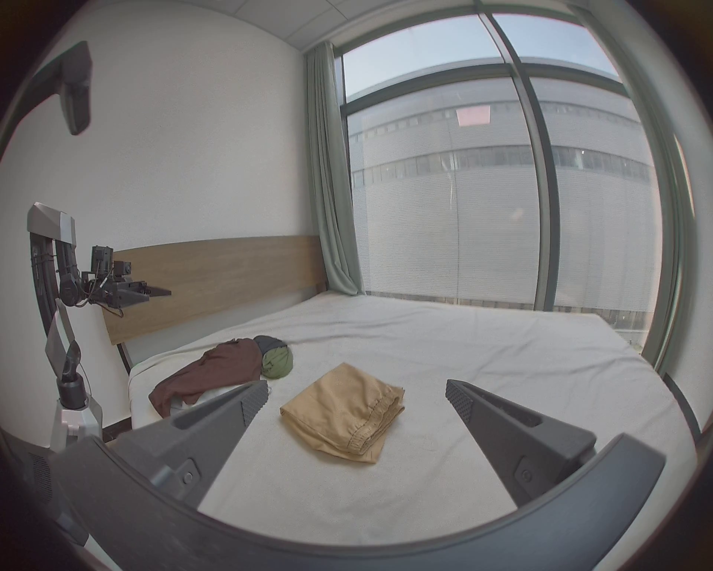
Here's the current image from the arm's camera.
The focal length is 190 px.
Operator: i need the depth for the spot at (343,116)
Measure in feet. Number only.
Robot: 4.5
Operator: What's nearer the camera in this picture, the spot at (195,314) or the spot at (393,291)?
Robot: spot at (195,314)
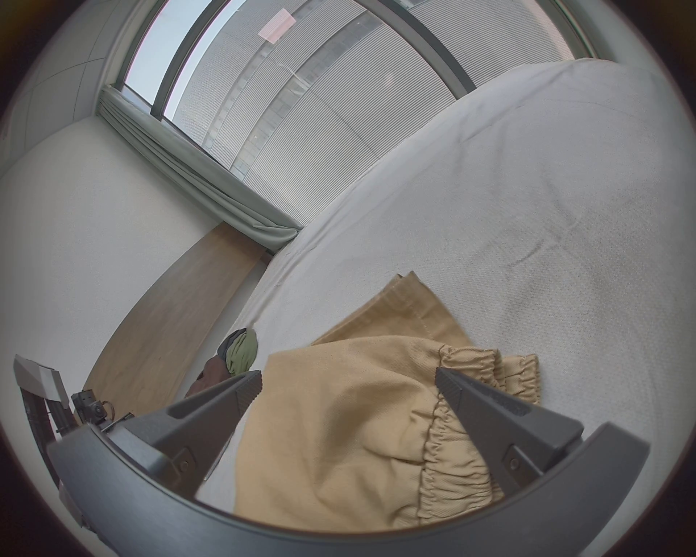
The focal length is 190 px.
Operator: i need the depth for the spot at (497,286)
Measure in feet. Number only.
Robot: 0.3
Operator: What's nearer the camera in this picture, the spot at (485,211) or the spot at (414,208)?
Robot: spot at (485,211)
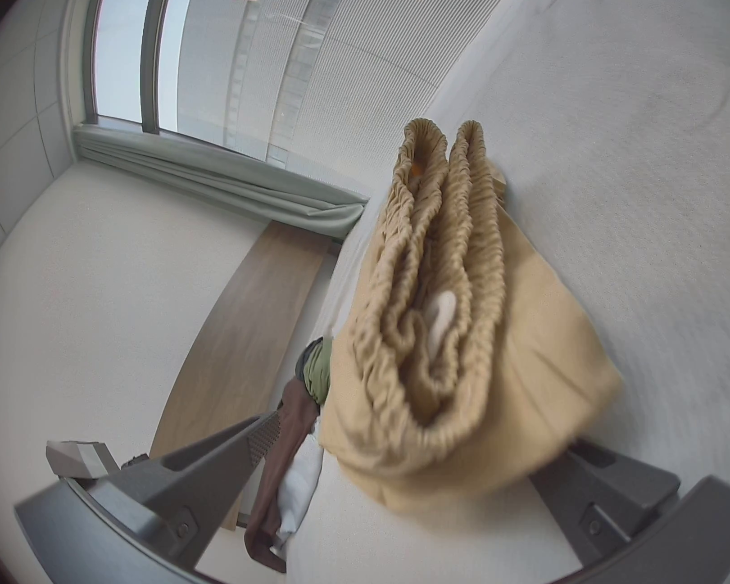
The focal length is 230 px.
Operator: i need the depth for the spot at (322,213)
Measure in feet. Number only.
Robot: 3.9
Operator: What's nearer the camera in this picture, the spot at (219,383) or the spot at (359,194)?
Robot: spot at (219,383)
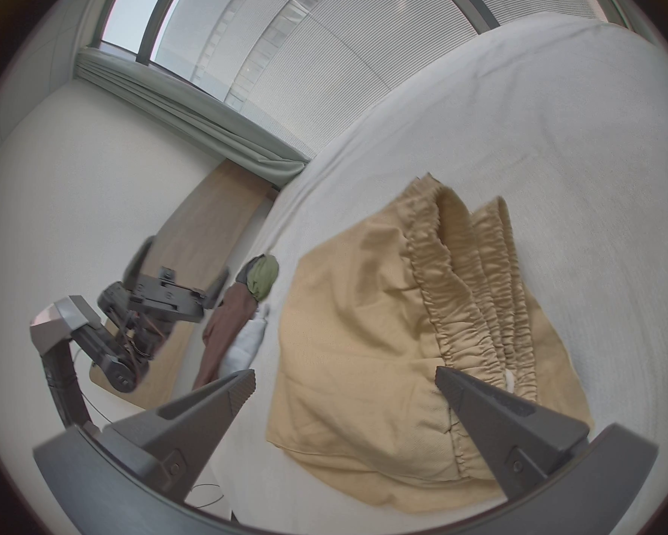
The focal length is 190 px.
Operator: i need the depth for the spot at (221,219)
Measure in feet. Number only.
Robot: 3.4
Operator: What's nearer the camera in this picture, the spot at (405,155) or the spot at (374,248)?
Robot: spot at (374,248)
